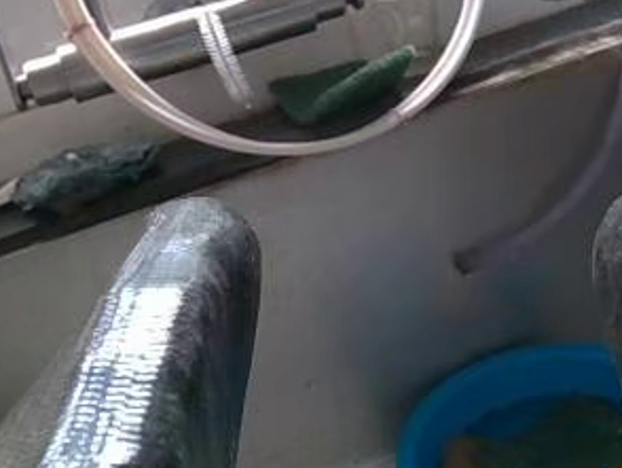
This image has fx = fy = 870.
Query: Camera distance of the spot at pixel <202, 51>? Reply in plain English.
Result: In camera coordinates, the spot at pixel <202, 51> has a depth of 43.7 cm.
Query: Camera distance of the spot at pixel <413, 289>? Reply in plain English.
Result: In camera coordinates, the spot at pixel <413, 289> has a depth of 49.9 cm.
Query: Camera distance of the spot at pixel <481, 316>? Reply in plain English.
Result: In camera coordinates, the spot at pixel <481, 316> has a depth of 51.4 cm.
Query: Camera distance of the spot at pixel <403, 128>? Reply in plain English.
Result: In camera coordinates, the spot at pixel <403, 128> has a depth of 46.1 cm.
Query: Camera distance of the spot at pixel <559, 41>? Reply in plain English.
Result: In camera coordinates, the spot at pixel <559, 41> has a depth of 48.1 cm.
